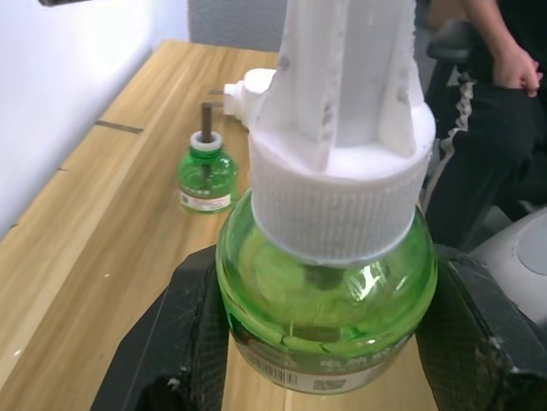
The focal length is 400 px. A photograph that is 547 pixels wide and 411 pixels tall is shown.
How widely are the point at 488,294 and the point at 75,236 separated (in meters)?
0.26

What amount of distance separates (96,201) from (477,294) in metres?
0.28

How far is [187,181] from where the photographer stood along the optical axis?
27.5 centimetres

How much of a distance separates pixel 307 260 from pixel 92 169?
297 mm

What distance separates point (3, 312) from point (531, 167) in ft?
3.22

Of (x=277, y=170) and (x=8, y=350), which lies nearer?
(x=277, y=170)

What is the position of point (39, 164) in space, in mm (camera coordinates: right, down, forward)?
(-179, -31, 309)

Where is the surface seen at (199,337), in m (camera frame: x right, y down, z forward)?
(-0.012, 0.021, 0.063)

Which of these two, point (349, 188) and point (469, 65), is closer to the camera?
point (349, 188)

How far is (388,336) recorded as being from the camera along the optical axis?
0.07m

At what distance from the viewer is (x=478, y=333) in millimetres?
61

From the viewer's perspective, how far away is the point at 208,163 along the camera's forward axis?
269 mm

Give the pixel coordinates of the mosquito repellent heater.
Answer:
[256, 89]

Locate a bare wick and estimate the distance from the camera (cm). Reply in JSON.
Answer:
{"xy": [206, 120], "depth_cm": 26.2}

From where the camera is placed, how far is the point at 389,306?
0.07m

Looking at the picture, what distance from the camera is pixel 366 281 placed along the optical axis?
64 mm

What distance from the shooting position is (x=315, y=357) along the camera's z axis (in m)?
0.07

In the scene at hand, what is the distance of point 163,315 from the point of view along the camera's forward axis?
0.07 metres

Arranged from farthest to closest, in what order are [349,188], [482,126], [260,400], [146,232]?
[482,126]
[146,232]
[260,400]
[349,188]
